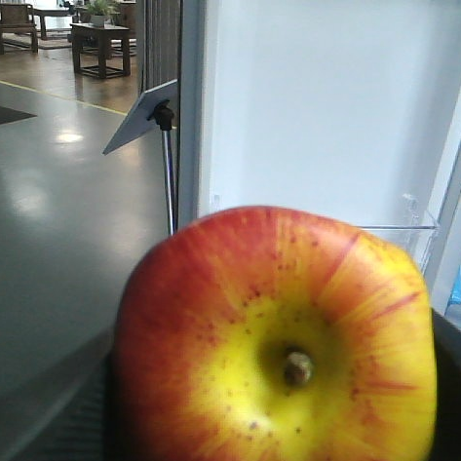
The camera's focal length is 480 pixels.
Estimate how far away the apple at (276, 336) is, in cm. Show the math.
Actual size ≈ 6.0 cm
Edges: (113, 336), (433, 336)
Size in the image = 433 - 113 = 320 px
Depth = focal length * actual size / size in the image = 480 * 6.0 / 320 = 9.0 cm
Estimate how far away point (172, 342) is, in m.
0.087
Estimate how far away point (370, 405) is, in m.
0.087
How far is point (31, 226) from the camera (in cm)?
284.6
